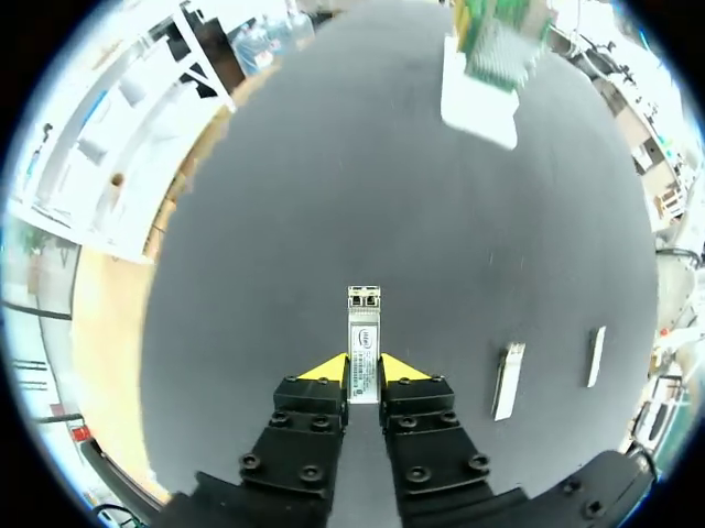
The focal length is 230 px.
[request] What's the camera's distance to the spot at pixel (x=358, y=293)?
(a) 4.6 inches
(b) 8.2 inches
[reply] (a) 4.6 inches
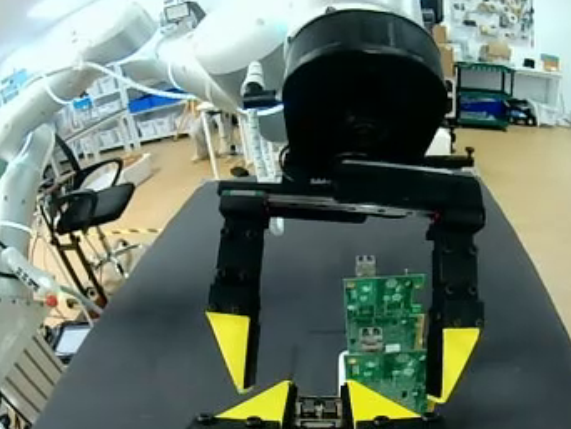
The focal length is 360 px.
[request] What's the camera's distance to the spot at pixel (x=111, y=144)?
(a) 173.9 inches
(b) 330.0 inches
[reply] (a) 173.9 inches
